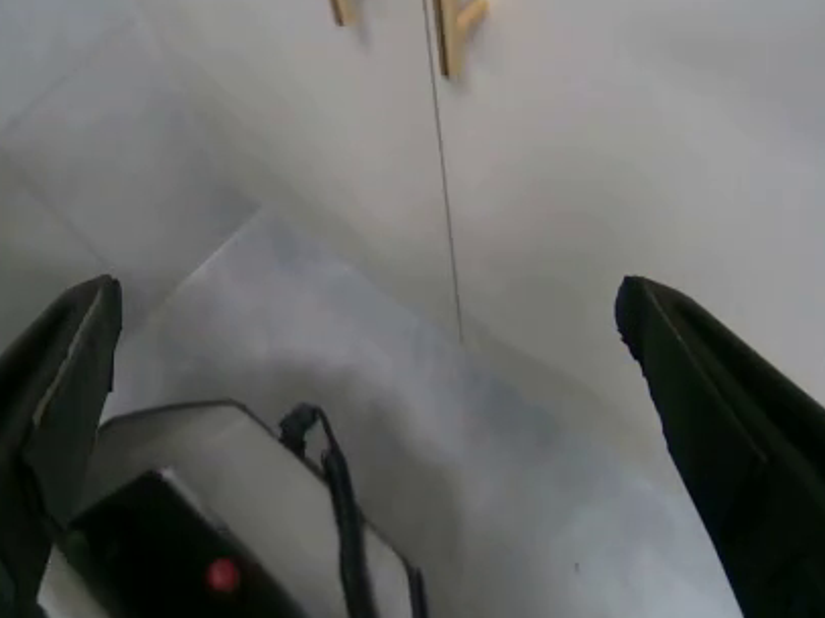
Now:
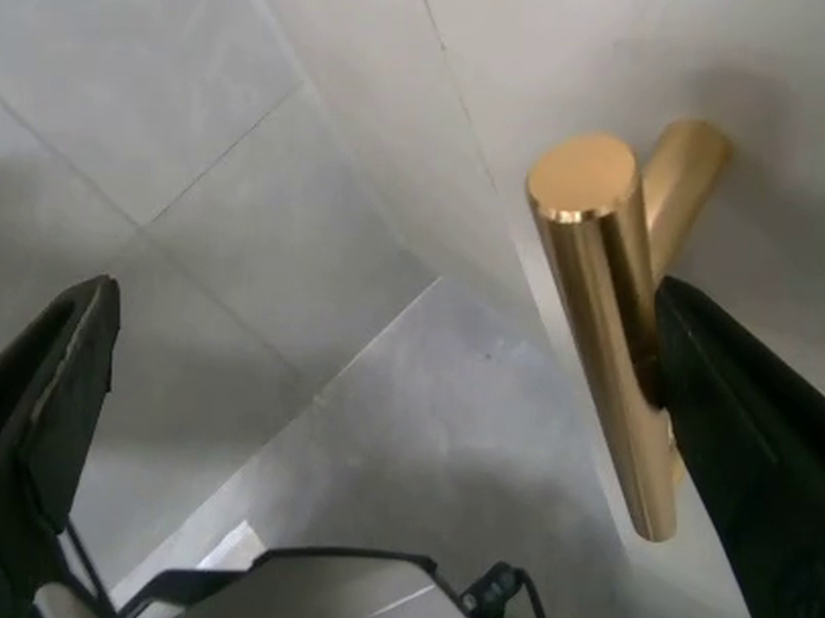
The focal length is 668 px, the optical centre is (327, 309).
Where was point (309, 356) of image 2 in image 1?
[144, 276]
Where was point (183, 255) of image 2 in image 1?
[28, 168]
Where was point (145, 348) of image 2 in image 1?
out of view
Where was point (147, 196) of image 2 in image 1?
out of view
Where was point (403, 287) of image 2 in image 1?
[227, 216]
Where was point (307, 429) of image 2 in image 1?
[144, 346]
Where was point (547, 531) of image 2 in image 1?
[346, 404]
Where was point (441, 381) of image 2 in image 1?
[261, 295]
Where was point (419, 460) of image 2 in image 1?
[243, 361]
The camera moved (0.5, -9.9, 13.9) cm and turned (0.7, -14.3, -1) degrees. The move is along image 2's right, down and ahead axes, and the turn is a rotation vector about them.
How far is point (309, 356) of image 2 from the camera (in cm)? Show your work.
Same point in image 1: (144, 276)
Lens distortion: small
Without the rotation = (144, 276) rotated by (-0.7, 14.3, 1) degrees = (316, 284)
Disparity in y = 284 - 356 = -72 px
Pixels from centre = 284 - 309 = -25 px
Depth = (focal length * move down - pixels from centre * move ahead) / disparity = (668 * (-9.9) - (-25) * 13.9) / (-72) = (-6613.2 - (-347.5)) / (-72) = -6265.7 / (-72) = 87.0 cm
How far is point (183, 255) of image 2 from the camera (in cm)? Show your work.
Same point in image 1: (28, 168)
Lens distortion: small
Without the rotation = (28, 168) rotated by (-0.7, 14.3, 1) degrees = (214, 183)
Disparity in y = 183 - 255 = -72 px
Pixels from centre = 183 - 309 = -126 px
Depth = (focal length * move down - pixels from centre * move ahead) / disparity = (668 * (-9.9) - (-126) * 13.9) / (-72) = (-6613.2 - (-1751.4)) / (-72) = -4861.8 / (-72) = 67.5 cm
